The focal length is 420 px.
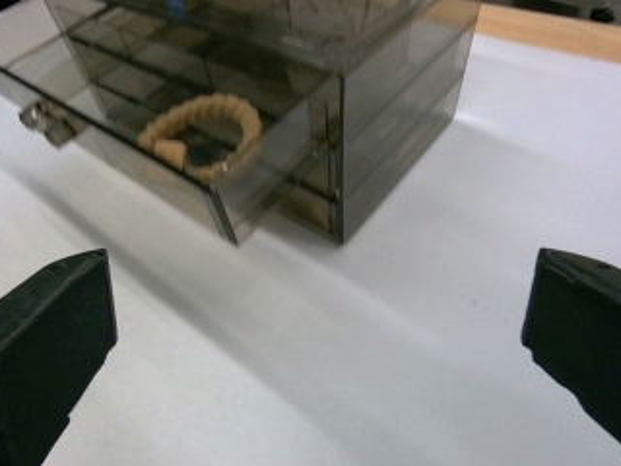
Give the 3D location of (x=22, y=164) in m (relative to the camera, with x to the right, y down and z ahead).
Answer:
(-0.217, -0.052, 0.300)

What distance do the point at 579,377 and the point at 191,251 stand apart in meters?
0.197

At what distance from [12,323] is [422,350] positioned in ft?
0.554

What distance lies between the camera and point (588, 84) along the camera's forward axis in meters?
0.305

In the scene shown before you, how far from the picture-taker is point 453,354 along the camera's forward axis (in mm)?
192

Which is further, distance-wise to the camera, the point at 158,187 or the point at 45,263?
the point at 45,263

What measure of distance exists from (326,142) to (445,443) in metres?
0.129

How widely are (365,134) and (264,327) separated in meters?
0.102

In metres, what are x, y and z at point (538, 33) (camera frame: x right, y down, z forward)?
(0.202, -0.177, 0.389)

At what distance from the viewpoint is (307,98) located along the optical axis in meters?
0.153

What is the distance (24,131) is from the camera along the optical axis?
1.074 feet

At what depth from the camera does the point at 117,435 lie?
0.578 ft

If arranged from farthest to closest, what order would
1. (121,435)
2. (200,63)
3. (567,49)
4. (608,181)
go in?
1. (567,49)
2. (608,181)
3. (200,63)
4. (121,435)

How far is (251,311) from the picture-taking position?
0.211m

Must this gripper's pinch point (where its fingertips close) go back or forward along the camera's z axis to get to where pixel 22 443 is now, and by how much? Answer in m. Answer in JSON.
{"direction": "back", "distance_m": 0.055}

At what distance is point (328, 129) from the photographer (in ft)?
0.562

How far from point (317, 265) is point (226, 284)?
1.96 inches

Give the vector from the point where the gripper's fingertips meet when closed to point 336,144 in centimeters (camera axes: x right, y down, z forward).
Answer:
(1.0, -4.5, 6.4)

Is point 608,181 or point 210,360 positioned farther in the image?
point 608,181

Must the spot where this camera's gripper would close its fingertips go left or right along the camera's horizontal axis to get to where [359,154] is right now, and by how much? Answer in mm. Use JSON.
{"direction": "right", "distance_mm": 22}

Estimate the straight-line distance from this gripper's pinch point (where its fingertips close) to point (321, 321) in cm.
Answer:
9.9

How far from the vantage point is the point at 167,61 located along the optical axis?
0.722ft

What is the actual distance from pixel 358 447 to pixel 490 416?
0.055 m

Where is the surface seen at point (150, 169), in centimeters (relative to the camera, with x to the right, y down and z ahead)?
(-5.9, -2.3, 15.0)

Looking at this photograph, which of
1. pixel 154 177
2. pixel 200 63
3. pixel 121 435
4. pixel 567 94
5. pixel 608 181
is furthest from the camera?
pixel 567 94

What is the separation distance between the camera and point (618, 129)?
0.275 m

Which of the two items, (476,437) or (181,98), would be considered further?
(181,98)
